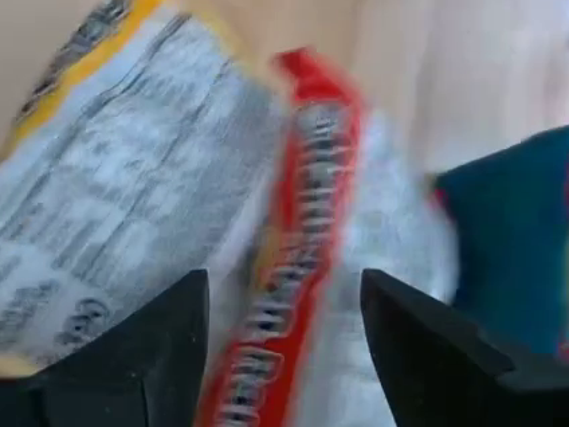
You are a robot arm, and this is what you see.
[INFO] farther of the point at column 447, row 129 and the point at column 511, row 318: point at column 447, row 129
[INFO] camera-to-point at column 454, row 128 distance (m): 0.235
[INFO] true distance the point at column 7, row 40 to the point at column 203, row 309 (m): 0.093
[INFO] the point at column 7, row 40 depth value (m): 0.113
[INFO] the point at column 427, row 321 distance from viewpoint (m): 0.079
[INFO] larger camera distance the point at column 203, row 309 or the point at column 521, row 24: point at column 521, row 24
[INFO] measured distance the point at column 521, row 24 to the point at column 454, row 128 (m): 0.117
